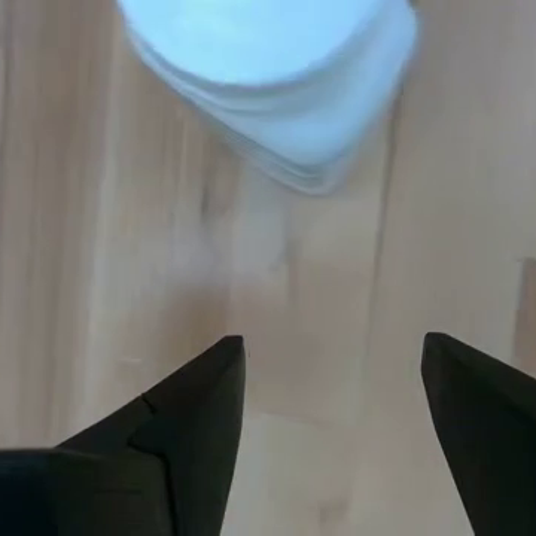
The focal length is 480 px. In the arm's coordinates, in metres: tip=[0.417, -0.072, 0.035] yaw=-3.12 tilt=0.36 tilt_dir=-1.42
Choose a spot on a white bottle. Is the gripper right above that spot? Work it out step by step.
White bottle: pixel (230, 64)
Going straight down, the gripper lands at: (329, 336)
Gap right in the image ≈ -0.023 m
Gap up in the image ≈ 0.066 m
Image right, in the arm's axes = (cos(yaw), sin(yaw)) = (cos(-3.12), sin(-3.12)) = (-1.000, -0.022)
Image up, in the arm's axes = (-sin(yaw), cos(yaw)) = (0.022, -1.000)
Move = gap right * image right + gap up * image up = -0.023 * (-1.000, -0.022) + 0.066 * (0.022, -1.000) = (0.024, -0.065) m
Goal = tip + move = (0.417, -0.072) + (0.024, -0.065) = (0.441, -0.137) m
Distance to move = sqrt(0.024^2 + (-0.065)^2) = 0.069 m
Lined up (within 0.02 m)? 0.069 >= 0.02, so no
